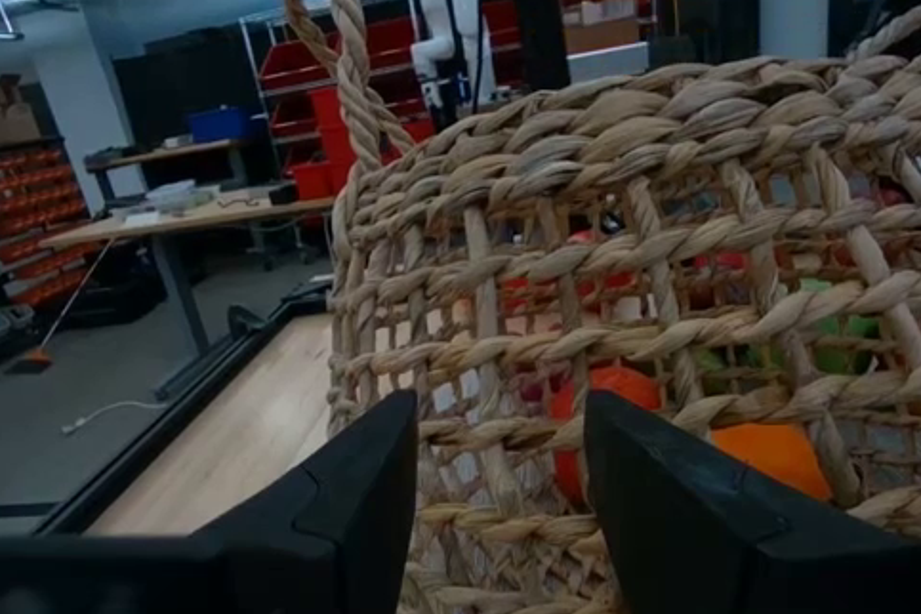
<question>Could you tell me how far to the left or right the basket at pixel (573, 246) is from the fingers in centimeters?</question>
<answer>1.4 cm to the right.</answer>
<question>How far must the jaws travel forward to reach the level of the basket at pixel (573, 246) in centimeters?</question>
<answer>About 3.1 cm.</answer>
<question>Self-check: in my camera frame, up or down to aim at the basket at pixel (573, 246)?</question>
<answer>Up.</answer>
